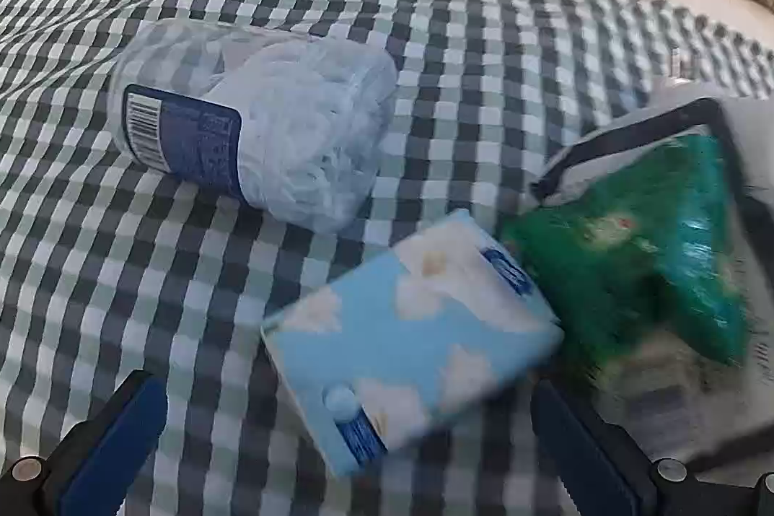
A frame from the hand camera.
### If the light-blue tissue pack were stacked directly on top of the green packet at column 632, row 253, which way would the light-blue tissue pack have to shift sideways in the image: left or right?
Right

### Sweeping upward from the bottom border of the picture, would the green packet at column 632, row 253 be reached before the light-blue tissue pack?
No

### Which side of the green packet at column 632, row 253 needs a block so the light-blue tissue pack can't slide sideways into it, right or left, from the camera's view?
Left

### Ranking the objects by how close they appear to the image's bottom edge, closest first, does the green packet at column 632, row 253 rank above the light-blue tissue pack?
No

